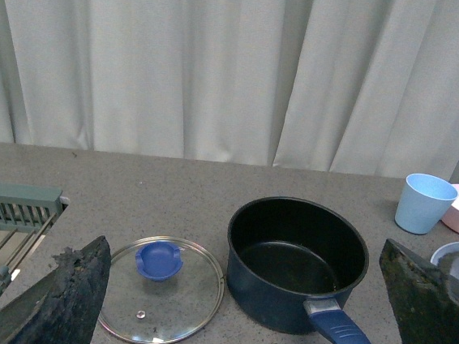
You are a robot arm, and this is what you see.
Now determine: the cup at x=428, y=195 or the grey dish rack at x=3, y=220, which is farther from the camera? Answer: The grey dish rack.
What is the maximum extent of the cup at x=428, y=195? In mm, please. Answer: Roughly 105 mm.
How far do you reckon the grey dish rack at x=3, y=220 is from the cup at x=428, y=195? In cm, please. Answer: Roughly 75.3 cm.
